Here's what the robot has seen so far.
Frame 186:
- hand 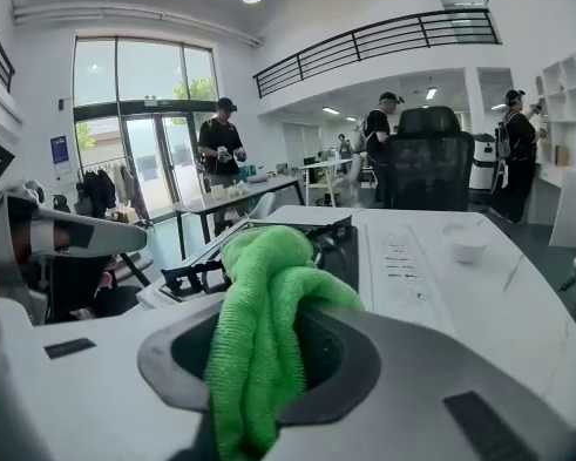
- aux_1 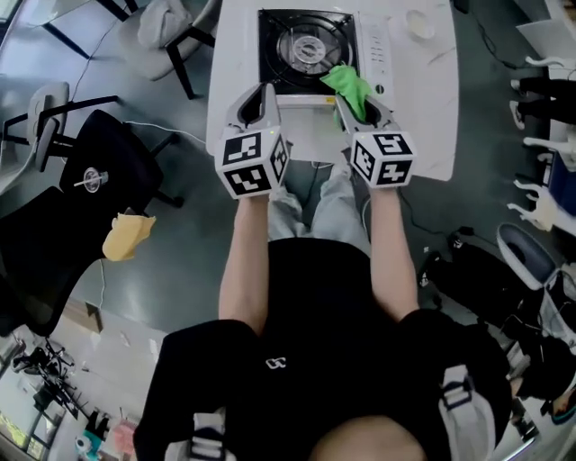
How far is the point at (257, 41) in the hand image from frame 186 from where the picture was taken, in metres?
3.33

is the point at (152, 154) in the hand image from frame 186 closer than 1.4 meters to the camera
no

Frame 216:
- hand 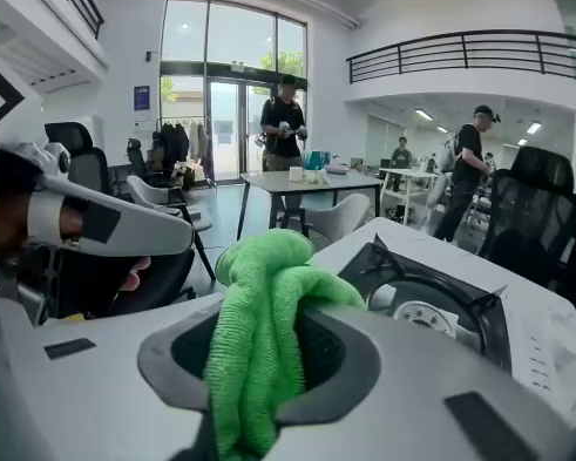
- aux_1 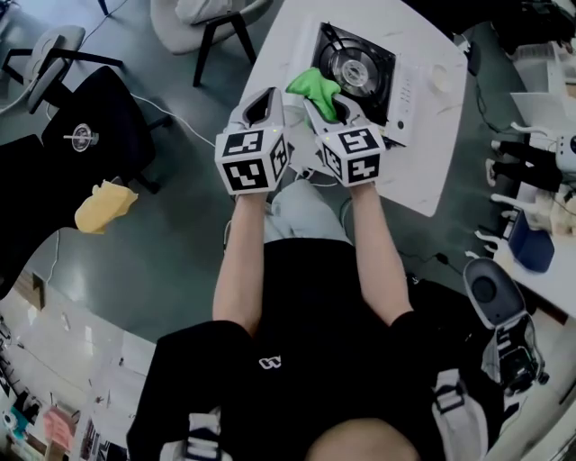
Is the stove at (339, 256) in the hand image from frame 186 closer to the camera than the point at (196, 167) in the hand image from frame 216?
yes

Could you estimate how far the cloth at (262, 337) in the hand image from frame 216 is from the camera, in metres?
0.07

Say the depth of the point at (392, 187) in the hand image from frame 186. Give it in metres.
0.96

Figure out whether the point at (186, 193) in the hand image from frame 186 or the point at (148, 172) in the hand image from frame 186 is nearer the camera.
point at (148, 172) in the hand image from frame 186

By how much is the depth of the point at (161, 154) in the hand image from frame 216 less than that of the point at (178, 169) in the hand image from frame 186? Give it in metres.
0.94

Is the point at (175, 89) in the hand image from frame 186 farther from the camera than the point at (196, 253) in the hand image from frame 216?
yes

